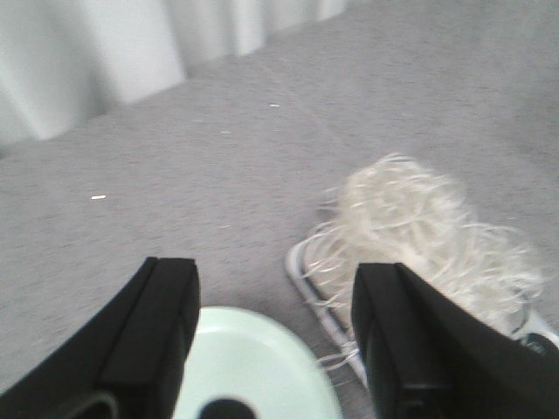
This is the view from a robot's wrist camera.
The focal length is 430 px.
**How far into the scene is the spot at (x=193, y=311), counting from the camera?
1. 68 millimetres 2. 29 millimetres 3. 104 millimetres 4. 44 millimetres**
3

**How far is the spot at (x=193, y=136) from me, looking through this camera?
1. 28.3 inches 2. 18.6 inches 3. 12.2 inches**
2

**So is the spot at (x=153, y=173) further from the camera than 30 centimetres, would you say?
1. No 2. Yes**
2

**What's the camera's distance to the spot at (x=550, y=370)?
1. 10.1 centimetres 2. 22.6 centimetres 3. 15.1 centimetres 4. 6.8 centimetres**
4

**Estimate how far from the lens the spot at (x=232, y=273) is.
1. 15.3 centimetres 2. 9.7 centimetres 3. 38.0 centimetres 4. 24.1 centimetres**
3

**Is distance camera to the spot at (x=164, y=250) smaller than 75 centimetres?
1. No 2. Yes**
2

